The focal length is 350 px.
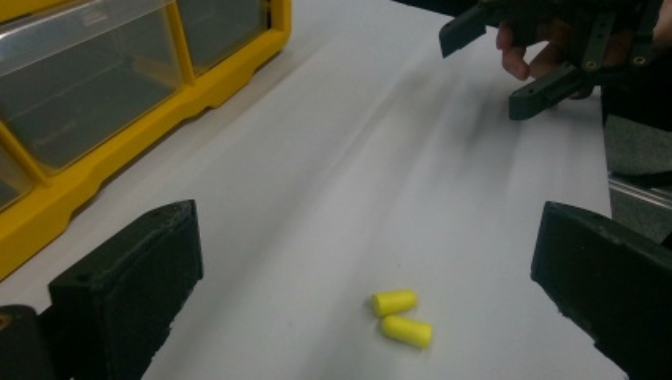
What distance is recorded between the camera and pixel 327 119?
0.296 m

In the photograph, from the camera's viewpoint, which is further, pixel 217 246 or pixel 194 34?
pixel 194 34

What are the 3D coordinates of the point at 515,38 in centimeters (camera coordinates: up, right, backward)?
(12.3, 14.5, -27.6)

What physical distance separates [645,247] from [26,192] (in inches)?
10.36

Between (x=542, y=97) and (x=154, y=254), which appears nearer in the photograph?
(x=154, y=254)

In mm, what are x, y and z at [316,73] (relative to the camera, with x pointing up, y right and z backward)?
(116, -20, -341)

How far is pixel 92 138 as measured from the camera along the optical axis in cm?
21.3

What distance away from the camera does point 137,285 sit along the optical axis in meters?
0.062

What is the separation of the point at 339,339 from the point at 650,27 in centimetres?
24.7

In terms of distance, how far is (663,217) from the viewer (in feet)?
3.750

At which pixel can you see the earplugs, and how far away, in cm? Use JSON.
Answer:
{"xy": [400, 317], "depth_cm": 19.0}

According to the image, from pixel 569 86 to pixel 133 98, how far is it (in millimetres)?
280

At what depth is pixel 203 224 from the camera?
0.217 metres

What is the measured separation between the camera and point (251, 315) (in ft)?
0.602

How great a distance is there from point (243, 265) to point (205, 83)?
0.158 meters

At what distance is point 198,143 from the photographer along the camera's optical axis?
264 mm

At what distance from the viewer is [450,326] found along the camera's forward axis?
18.9cm

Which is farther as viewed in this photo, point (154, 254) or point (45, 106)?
point (45, 106)
